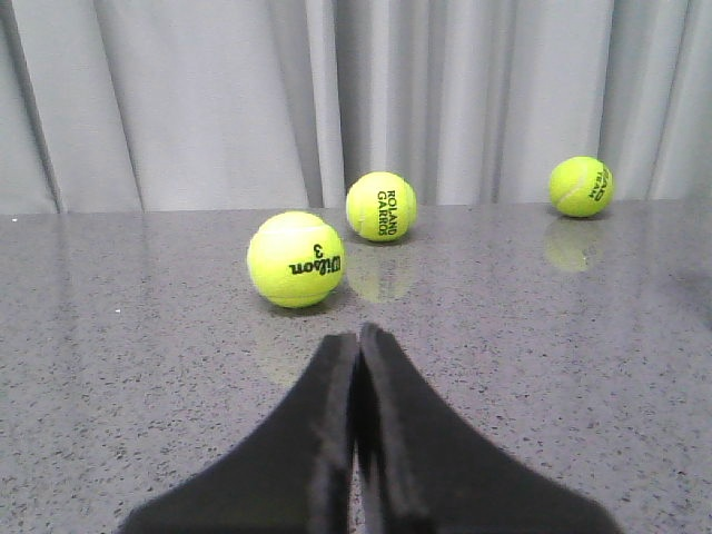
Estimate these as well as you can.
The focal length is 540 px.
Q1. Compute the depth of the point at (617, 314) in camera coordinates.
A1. 0.374 m

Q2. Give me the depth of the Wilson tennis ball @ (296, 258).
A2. 0.358 m

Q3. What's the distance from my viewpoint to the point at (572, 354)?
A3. 0.325 m

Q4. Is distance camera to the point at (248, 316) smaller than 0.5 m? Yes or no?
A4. yes

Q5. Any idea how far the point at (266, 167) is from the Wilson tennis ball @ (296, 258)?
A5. 0.305 m

